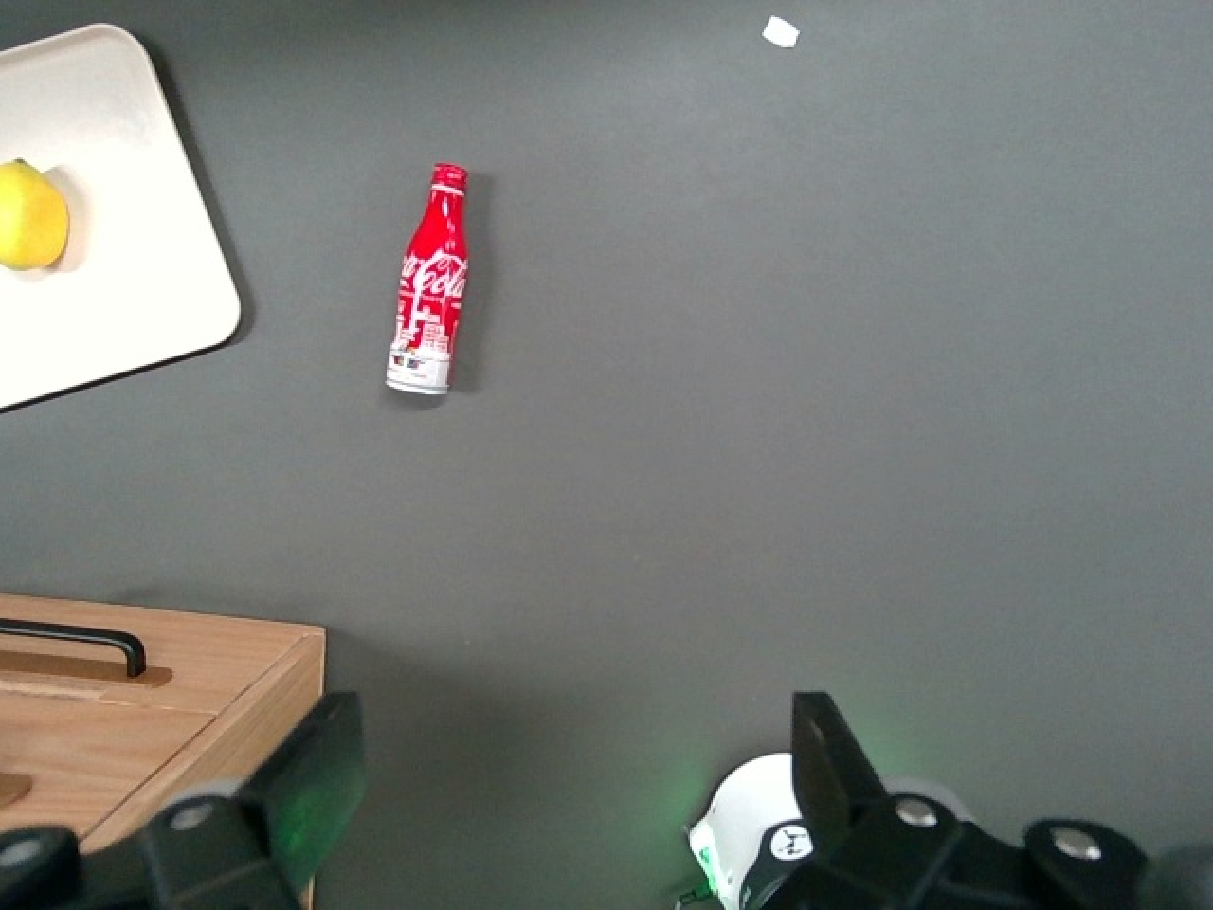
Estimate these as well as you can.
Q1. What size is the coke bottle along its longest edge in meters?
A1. around 0.192 m

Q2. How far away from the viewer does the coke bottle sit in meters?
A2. around 0.599 m

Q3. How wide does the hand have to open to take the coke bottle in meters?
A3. around 0.052 m

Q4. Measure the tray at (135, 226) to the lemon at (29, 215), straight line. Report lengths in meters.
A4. around 0.072 m

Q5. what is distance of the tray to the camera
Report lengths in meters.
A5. around 0.627 m

